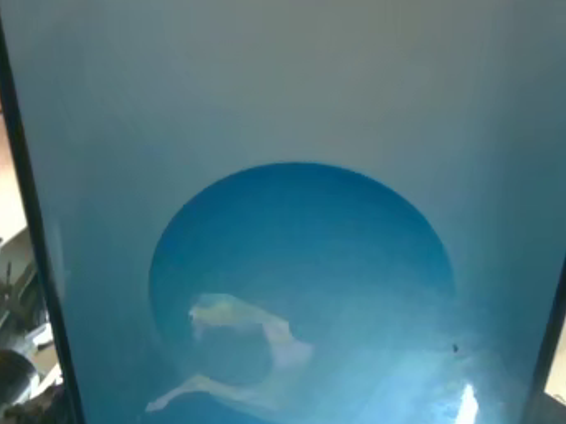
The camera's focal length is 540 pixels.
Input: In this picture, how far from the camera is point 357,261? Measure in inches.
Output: ~3.0 inches
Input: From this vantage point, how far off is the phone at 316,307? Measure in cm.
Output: ~7.9 centimetres
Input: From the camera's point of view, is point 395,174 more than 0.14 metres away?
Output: no
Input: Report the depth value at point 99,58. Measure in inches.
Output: ~2.6 inches
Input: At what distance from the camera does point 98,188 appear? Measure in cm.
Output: ~7.2 centimetres
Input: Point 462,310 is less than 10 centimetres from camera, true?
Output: yes
